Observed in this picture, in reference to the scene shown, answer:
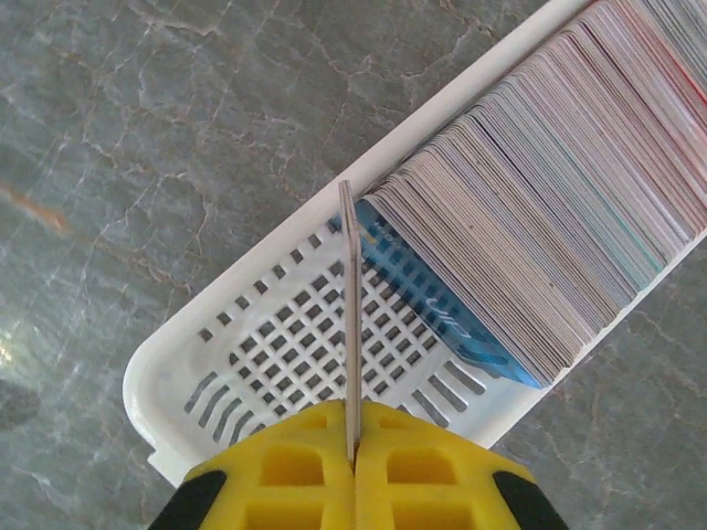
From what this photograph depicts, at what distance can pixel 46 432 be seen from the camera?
165 millimetres

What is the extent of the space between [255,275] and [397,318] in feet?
0.236

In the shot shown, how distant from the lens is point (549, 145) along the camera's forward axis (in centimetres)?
13.6

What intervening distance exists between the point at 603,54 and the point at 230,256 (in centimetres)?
15.1

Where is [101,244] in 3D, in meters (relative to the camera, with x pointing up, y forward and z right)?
(0.007, 0.166, -0.100)

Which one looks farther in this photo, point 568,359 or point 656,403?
point 656,403

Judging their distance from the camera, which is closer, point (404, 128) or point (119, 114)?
point (404, 128)

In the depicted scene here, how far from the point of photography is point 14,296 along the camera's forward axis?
0.529ft

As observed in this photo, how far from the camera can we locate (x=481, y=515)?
0.181 feet

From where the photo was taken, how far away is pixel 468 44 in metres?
0.190

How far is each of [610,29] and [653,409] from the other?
0.181m

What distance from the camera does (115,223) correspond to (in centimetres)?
16.7

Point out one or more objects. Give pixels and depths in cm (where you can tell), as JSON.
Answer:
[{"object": "card holder", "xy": [177, 375]}, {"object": "credit cards", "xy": [552, 210], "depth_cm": 13.7}, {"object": "single thin pale plastic card", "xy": [348, 298]}, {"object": "blue card", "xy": [442, 315], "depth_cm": 15.8}]

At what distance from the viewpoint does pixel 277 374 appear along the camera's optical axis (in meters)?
0.178

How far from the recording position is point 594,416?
209 millimetres

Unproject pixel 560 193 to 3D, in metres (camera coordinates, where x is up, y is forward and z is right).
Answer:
(0.022, 0.138, 0.065)

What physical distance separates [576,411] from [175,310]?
7.45 inches

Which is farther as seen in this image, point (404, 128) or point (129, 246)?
point (129, 246)
